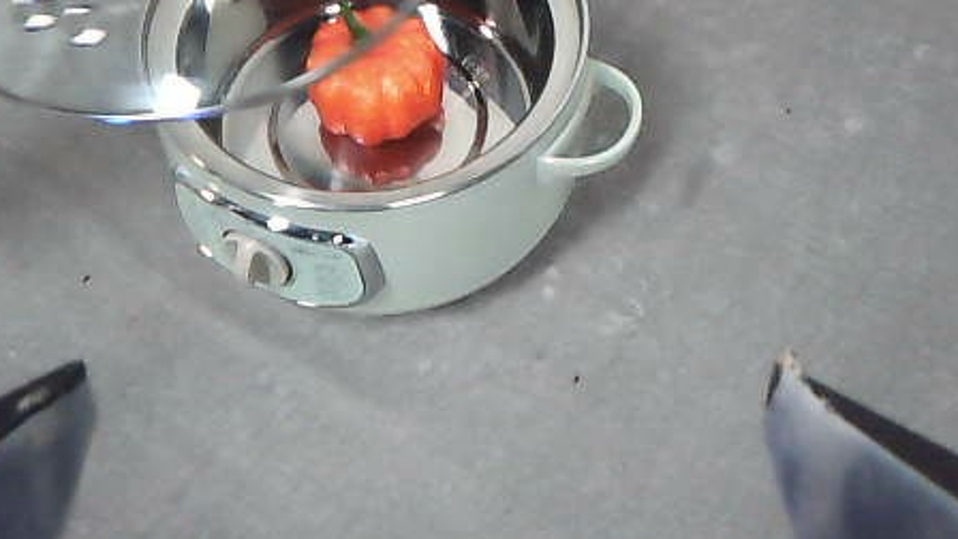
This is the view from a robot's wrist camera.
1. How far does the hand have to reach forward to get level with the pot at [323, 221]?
12.1 inches along the approach axis.
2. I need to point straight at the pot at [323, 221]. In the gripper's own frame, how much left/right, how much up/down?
Go 2.0 inches to the left and 4.0 inches down.
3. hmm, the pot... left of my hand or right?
Left, as far as I can tell.
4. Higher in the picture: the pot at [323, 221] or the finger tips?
The pot at [323, 221] is higher in the picture.
